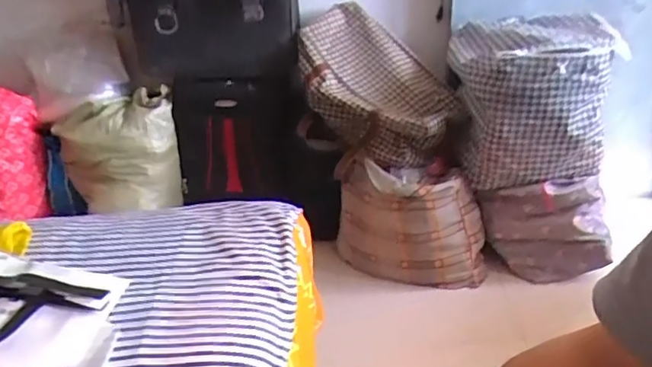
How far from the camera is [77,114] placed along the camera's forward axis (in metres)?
1.777

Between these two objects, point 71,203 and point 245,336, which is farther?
point 71,203

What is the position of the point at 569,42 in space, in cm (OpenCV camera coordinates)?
(60.4, -35.1, 143.7)

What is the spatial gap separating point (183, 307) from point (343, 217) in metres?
0.825

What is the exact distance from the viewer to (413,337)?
1541 mm

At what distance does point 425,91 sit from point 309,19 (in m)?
0.421

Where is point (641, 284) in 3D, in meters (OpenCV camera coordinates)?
(0.174, 0.056, 0.320)

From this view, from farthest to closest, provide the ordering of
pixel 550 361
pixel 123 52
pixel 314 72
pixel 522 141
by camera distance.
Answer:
1. pixel 123 52
2. pixel 314 72
3. pixel 522 141
4. pixel 550 361

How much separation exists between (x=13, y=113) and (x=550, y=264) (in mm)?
1652

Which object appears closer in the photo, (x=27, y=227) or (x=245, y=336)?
(x=245, y=336)

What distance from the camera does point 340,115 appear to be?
1664 mm

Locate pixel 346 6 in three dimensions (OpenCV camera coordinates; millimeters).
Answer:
(64, -565, 1847)

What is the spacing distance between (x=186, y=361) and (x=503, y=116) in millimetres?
1008

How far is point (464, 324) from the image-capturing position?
157.8cm

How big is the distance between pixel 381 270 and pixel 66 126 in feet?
3.511

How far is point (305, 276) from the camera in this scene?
41.58 inches

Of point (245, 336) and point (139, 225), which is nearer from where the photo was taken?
point (245, 336)

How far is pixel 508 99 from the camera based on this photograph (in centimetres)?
144.6

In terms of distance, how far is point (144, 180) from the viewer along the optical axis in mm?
1811

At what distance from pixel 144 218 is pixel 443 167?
91.8cm

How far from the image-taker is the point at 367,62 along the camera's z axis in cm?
175.7

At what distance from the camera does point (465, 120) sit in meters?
1.666

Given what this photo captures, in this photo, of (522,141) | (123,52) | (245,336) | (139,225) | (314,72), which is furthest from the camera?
(123,52)
